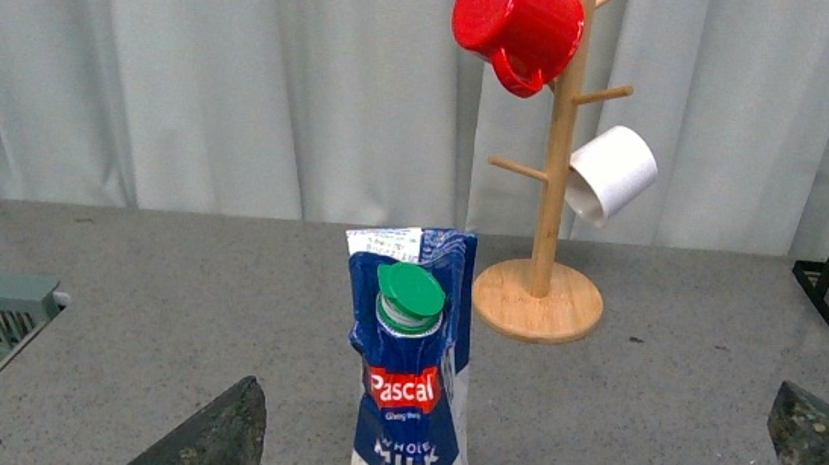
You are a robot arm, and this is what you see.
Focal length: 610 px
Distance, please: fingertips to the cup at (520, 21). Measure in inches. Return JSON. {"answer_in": 14.2}
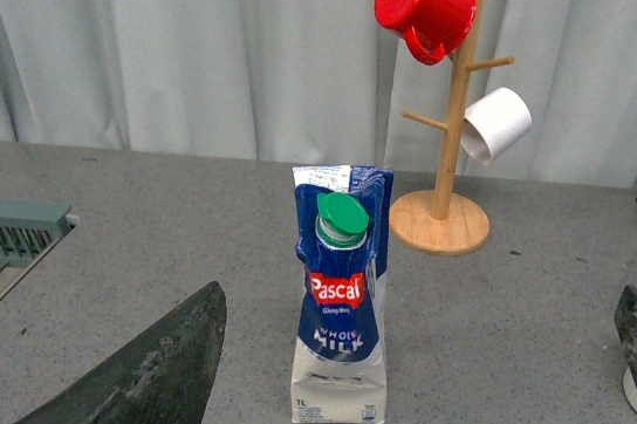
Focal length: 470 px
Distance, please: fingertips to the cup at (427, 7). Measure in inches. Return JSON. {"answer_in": 14.2}
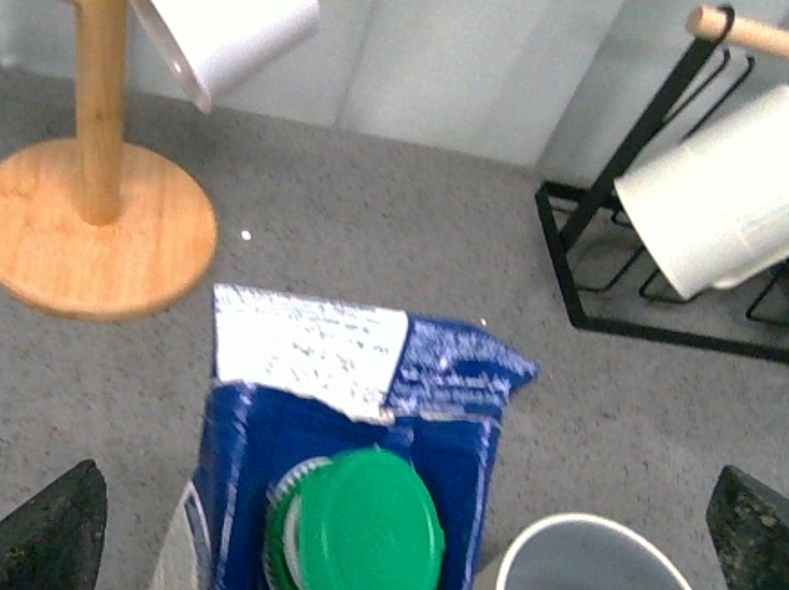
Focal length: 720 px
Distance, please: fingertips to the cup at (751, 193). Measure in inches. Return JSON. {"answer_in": 14.1}
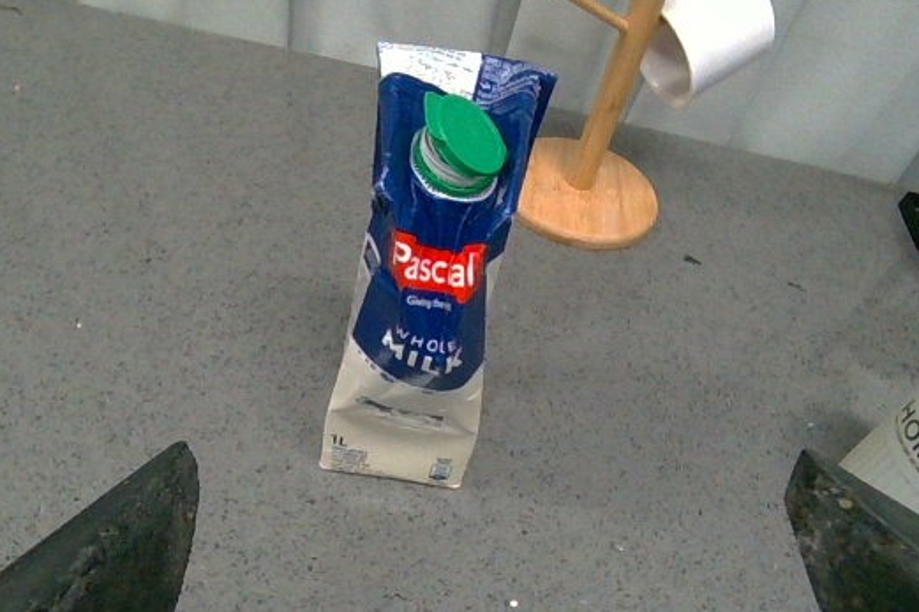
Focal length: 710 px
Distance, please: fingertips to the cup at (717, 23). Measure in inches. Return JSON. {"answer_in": 17.5}
